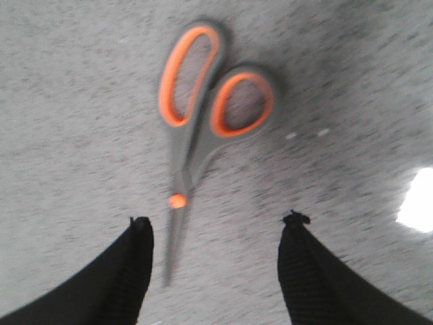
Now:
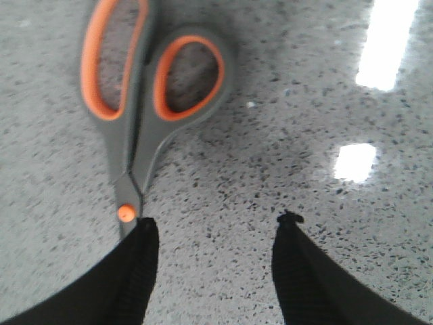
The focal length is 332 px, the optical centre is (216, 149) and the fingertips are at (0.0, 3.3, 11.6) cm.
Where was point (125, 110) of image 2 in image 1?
[188, 121]
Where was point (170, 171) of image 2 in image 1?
[216, 176]
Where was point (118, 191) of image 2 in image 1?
[175, 181]
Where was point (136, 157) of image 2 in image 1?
[192, 158]
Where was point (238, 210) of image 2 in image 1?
[269, 221]
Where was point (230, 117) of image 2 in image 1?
[271, 143]
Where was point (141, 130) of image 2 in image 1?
[197, 139]
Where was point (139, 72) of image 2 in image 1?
[204, 94]
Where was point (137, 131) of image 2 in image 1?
[194, 138]
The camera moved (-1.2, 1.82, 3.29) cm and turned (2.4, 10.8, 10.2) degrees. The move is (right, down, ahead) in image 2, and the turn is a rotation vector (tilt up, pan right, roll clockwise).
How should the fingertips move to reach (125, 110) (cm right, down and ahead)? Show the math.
Same point in image 1: (188, 121)
Lens distortion: small
With the camera's turn undone = (188, 121) rotated by (-2.4, -10.8, -10.2) degrees = (120, 145)
Shift in y = 145 − 110 = 35 px
Pixels from centre = 145 − 149 = -4 px
Depth = (focal length × move down − pixels from centre × move ahead) / shift = (332 × 1.82 − (-4) × 3.29) / 35 = (604.24 − (-13.16)) / 35 = 617.4 / 35 = 17.6 cm
Right of the camera = (x − centre x) × depth / focal length = (125 − 216) × 17.6 / 332 = -4.8 cm
Down from the camera = (y − centre y) × depth / focal length = (110 − 149) × 17.6 / 332 = -2.1 cm
Offset = (right, down, depth) − fingertips = (-4.8, -2.1, 17.6) − (0.0, 3.3, 11.6) = (-4.8, -5.4, 6.0) cm
Is that point where the fingertips would close? no
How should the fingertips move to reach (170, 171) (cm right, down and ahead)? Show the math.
Same point in image 1: (216, 176)
Lens distortion: small
With the camera's turn undone = (216, 176) rotated by (-2.4, -10.8, -10.2) degrees = (159, 196)
Shift in y = 196 − 171 = 25 px
Pixels from centre = 196 − 149 = 47 px
Depth = (focal length × move down − pixels from centre × move ahead) / shift = (332 × 1.82 − 47 × 3.29) / 25 = (604.24 − 154.63) / 25 = 449.61 / 25 = 18.0 cm
Right of the camera = (x − centre x) × depth / focal length = (170 − 216) × 18.0 / 332 = -2.5 cm
Down from the camera = (y − centre y) × depth / focal length = (171 − 149) × 18.0 / 332 = 1.2 cm
Offset = (right, down, depth) − fingertips = (-2.5, 1.2, 18.0) − (0.0, 3.3, 11.6) = (-2.5, -2.1, 6.4) cm
Is that point where the fingertips would close? no
